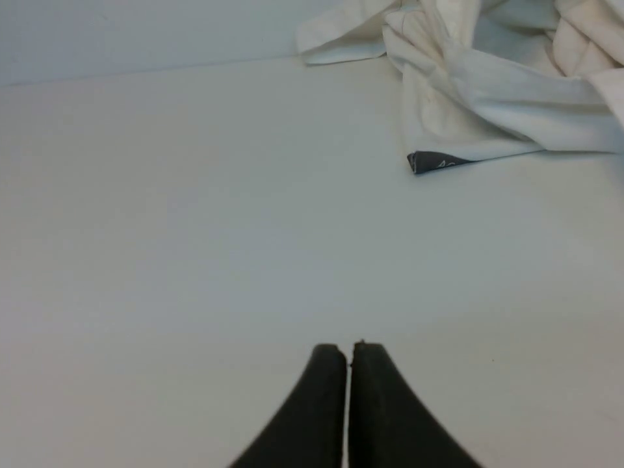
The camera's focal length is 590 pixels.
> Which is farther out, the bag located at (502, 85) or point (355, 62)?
Point (355, 62)
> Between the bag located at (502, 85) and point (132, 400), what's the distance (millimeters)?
285 millimeters
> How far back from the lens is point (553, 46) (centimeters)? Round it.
49 centimeters
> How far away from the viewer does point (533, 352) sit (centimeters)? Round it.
28 centimeters
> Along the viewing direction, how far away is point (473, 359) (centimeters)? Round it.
28 centimeters
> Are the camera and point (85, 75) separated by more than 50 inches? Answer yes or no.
No
